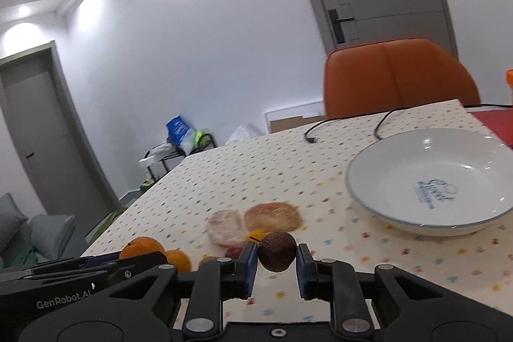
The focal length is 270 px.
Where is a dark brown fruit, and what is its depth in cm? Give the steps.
Pixel: (277, 251)
Edge pixels: (277, 232), (277, 272)
Size in the image = 272 − 232 = 40 px
Real size ≈ 2.2 cm
Distance = focal length × real size ÷ size in the image = 270 × 2.2 ÷ 40 = 14.8 cm
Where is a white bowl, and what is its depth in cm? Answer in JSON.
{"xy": [485, 149], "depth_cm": 25.4}
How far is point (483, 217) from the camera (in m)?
0.196
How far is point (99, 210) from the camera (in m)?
2.397
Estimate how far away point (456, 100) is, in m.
0.475
